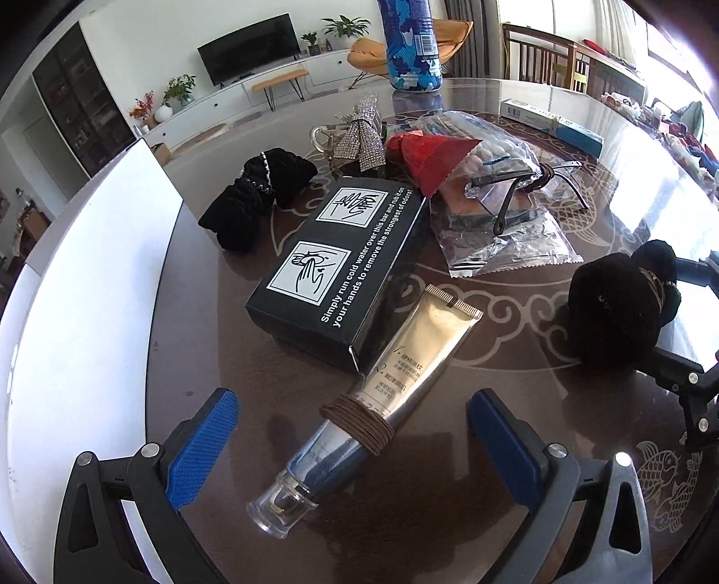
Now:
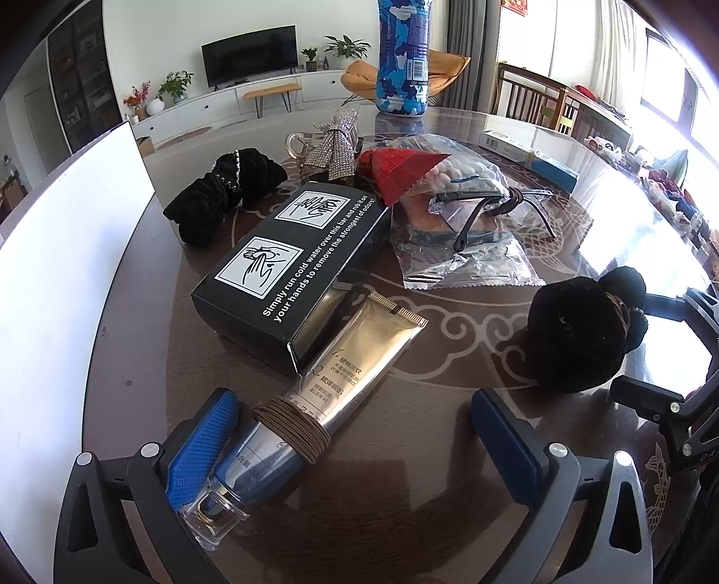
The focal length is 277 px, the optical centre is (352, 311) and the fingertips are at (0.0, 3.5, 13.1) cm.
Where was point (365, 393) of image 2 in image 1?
[425, 386]
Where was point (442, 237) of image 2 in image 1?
[481, 220]
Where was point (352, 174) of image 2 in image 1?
[383, 164]
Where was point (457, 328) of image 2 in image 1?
[503, 311]
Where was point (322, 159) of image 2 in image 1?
[351, 151]
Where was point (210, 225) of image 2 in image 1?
[248, 230]
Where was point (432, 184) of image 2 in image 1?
[465, 168]
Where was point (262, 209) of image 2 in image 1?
[298, 206]
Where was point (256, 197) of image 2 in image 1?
[290, 195]
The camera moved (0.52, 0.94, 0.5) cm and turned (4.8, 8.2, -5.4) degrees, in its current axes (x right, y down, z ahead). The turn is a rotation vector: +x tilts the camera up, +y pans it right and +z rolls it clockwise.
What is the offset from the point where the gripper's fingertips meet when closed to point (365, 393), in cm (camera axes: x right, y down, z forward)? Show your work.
Match in image 1: (425, 386)
Lens distortion: too large to triangulate
Depth by eye: about 10.7 cm
Right of the camera = (x - centre x) * depth / focal length = (365 - 352) * 10.7 / 277 = 0.5 cm
Down from the camera = (y - centre y) * depth / focal length = (393 - 311) * 10.7 / 277 = 3.2 cm
From the fingertips = (right, down, depth) - fingertips = (0.5, 3.2, 10.7) - (0.0, 3.5, 13.1) = (0.5, -0.3, -2.4) cm
If I closed now, would that point be between the fingertips? yes
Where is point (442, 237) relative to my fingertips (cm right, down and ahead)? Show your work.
Match in image 1: (481, 220)
Lens distortion: too large to triangulate
Depth by eye: about 15.4 cm
Right of the camera: about 5.4 cm
Down from the camera: about -4.4 cm
From the fingertips = (right, down, depth) - fingertips = (5.4, -4.4, 15.4) - (0.0, 3.5, 13.1) = (5.4, -7.9, 2.3) cm
If I closed now, would that point be between the fingertips? no
